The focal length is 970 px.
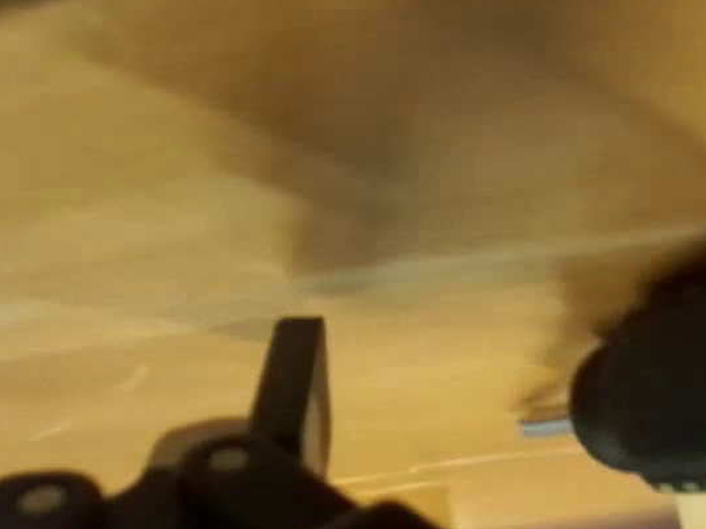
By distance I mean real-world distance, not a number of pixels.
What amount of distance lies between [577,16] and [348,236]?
51 millimetres

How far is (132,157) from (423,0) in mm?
42

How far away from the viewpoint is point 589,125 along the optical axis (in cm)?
11.1

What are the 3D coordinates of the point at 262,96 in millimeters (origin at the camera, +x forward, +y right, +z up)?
(106, -9, 18)

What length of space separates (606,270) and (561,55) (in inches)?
2.16

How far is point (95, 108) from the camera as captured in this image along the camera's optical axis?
108mm

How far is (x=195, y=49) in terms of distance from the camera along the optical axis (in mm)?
99

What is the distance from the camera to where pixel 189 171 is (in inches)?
4.71

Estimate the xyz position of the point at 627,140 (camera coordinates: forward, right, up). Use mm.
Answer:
(113, 33, 15)

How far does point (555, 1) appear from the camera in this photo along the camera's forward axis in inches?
3.63

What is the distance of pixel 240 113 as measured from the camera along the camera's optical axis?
0.358 feet

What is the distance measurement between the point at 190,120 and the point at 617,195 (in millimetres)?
55

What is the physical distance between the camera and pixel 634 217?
5.16 inches

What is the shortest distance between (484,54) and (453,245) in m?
0.043

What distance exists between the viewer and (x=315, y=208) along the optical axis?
128mm

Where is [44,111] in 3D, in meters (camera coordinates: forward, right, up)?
(0.109, -0.032, 0.016)

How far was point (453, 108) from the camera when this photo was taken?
0.108 meters
